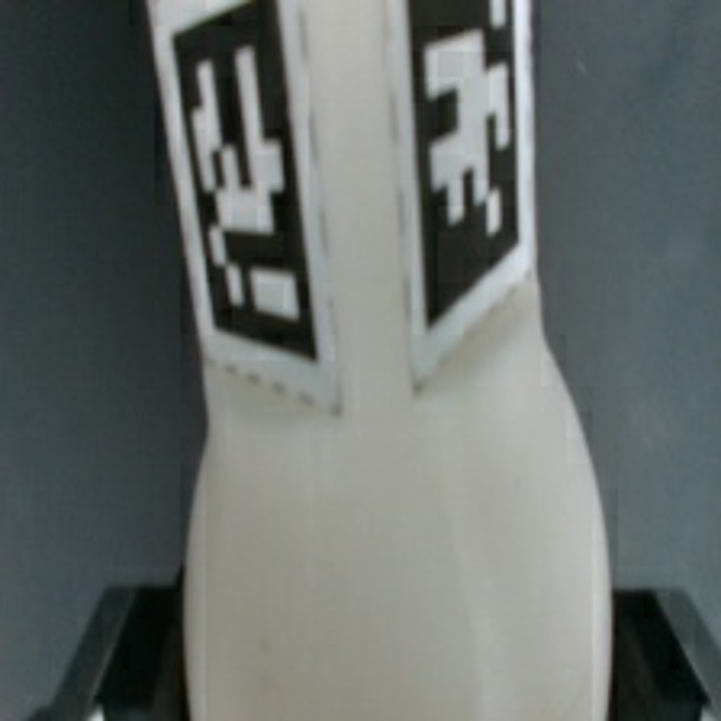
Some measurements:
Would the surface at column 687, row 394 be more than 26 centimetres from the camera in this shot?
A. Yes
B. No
B
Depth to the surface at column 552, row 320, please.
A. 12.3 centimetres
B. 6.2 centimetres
A
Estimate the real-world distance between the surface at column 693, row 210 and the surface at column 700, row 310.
1.6 centimetres
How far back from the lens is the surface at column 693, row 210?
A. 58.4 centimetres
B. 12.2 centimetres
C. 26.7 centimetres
B
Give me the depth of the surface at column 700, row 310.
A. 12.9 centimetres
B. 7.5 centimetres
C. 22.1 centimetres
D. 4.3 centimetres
A
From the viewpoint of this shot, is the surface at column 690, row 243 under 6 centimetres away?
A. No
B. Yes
A
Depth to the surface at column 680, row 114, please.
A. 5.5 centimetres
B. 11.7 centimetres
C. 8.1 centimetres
B
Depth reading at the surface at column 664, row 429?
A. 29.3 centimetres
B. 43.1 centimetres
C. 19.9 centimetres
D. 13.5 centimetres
D
